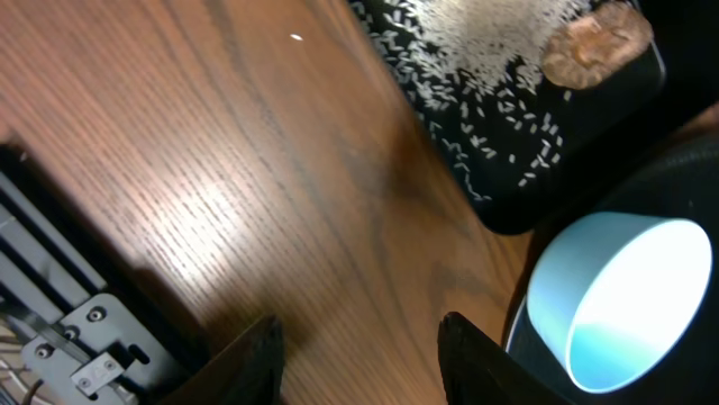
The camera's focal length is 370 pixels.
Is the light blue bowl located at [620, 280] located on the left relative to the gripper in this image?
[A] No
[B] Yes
A
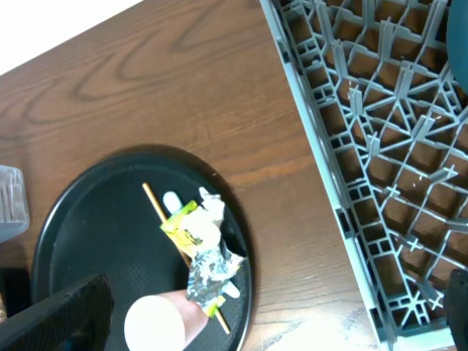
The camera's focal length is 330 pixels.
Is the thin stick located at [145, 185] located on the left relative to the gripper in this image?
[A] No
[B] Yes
B
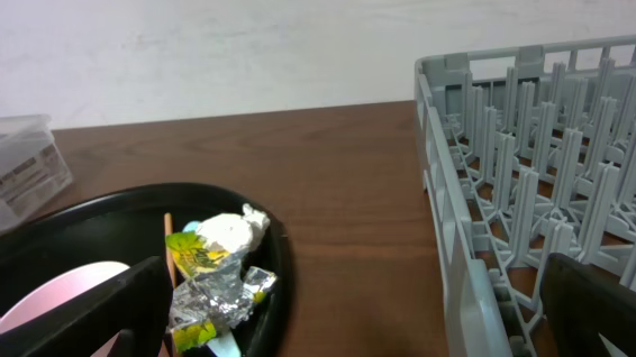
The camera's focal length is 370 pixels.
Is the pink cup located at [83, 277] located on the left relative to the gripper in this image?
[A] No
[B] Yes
B
